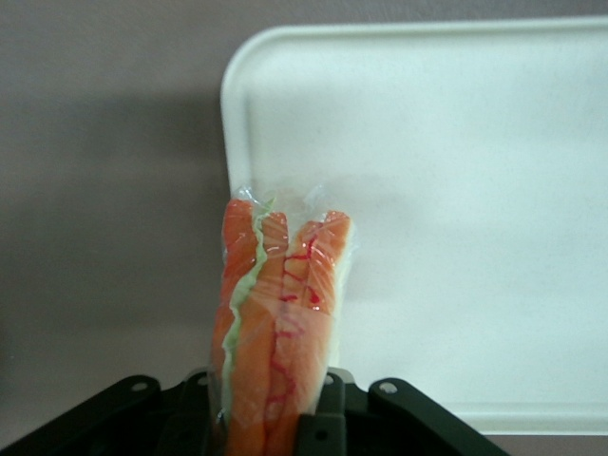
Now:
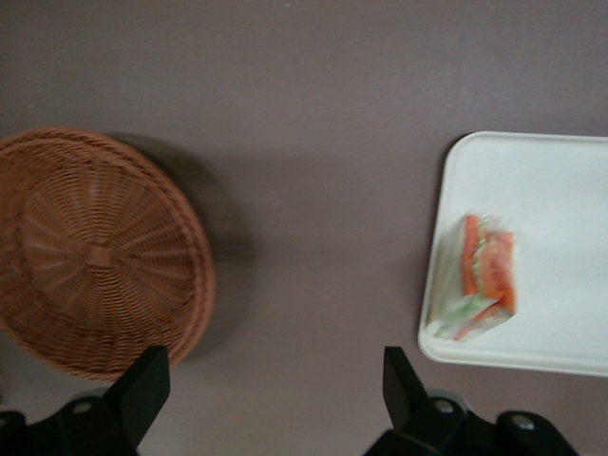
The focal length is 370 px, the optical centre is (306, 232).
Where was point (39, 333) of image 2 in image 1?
out of view
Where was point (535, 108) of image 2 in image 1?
out of view
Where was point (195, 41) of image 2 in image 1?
out of view
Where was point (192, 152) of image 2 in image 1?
out of view
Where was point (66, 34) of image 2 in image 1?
out of view
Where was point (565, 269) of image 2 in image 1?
[478, 283]
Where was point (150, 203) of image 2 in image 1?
out of view
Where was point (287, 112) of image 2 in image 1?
out of view
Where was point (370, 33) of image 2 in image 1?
out of view
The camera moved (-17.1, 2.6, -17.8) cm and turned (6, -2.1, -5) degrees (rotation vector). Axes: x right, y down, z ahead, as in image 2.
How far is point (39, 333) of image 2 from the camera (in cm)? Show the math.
Match in image 1: out of view, so can't triangulate
Depth by eye ≈ 44.7 cm
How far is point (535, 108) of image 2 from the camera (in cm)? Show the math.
Match in image 1: out of view, so can't triangulate
Depth by eye ≈ 35.9 cm
